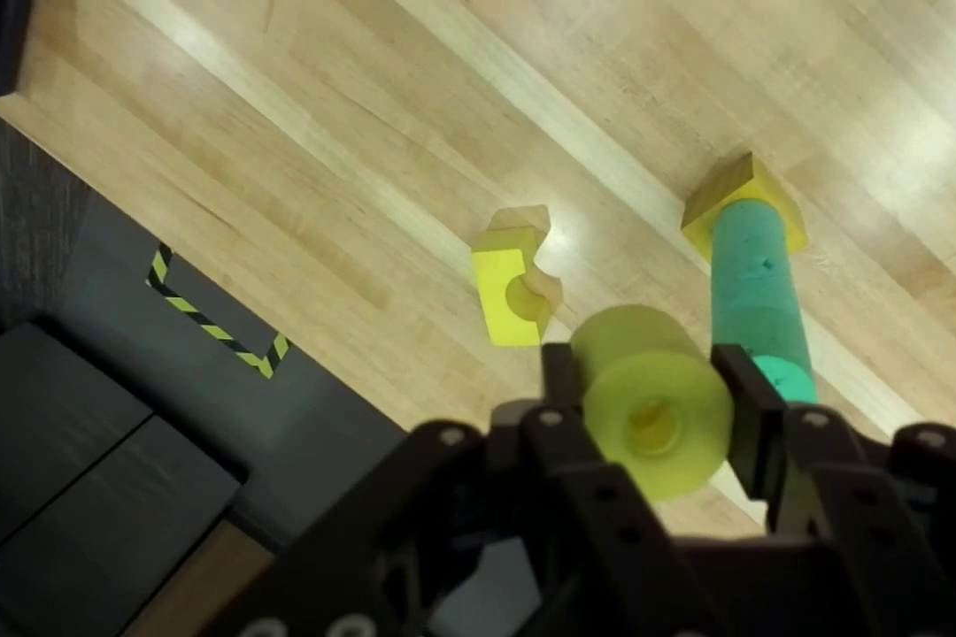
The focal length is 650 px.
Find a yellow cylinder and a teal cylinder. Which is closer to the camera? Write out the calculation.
Yellow cylinder: at (656, 392), depth ≈ 14.4 cm
Teal cylinder: at (759, 324), depth ≈ 25.5 cm
Depths: 14.4 < 25.5
Closer to the camera: yellow cylinder
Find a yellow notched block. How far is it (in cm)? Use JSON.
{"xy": [503, 250], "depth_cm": 43.2}
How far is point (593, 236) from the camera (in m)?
0.45
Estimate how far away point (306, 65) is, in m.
0.44
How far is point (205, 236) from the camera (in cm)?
54.5
